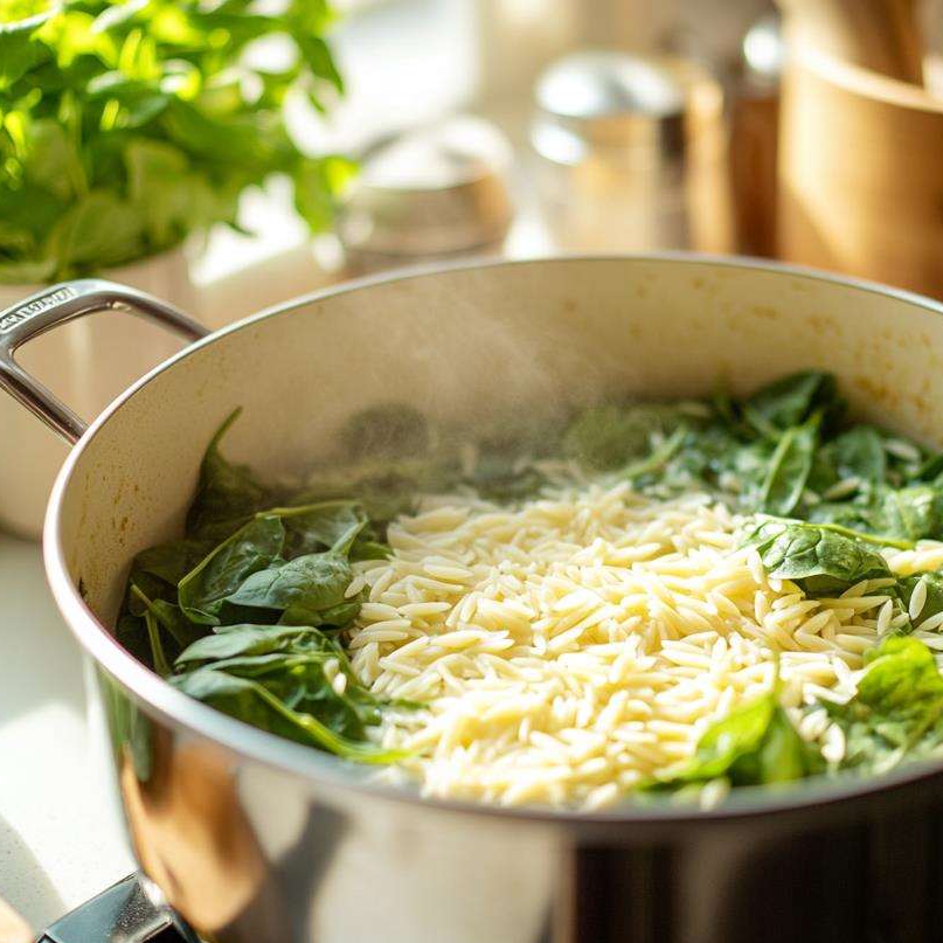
The distance between the lens and the stainless steel pot rim at (629,815) is 48.4 cm.
Taking the metal pot handle at (48,317) as the reference, the white ceramic planter at (54,361) is farther away by 9.9 cm.
The metal shaker lid at (431,191) sits 82.4 cm from the camera.
The straight-line distance between the white ceramic planter at (54,361) and the metal pot handle at (48,317) is 10.2 cm.
From where the picture was taken, the salt shaker at (630,153) is about 85.8 cm away.
